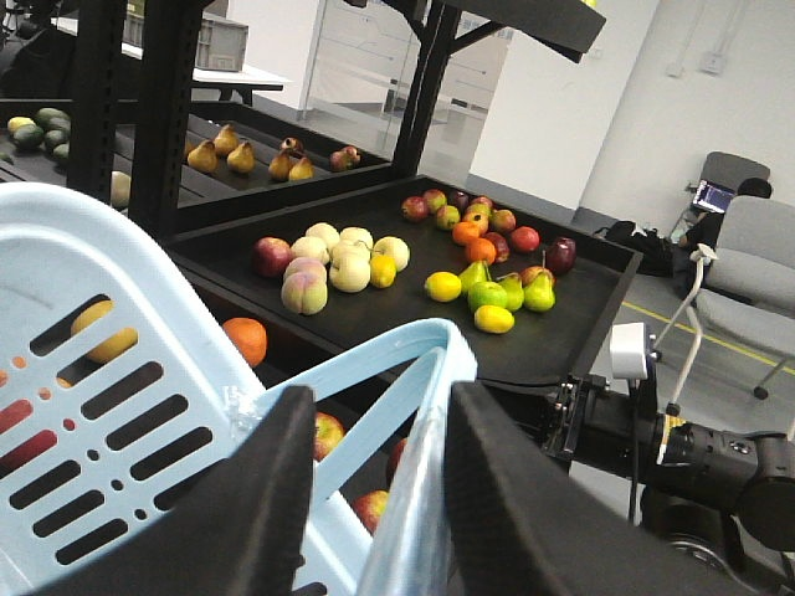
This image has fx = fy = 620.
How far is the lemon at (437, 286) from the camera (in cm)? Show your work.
True span ≈ 7.6 cm
Edges: (425, 286), (461, 286)
Span in pixels = 461 − 425 = 36 px
Depth = focal length × true span ÷ span in pixels = 620 × 7.6 ÷ 36 = 130.9 cm
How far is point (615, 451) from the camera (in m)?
0.47
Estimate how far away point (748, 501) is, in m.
0.44
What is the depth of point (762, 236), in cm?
279.2
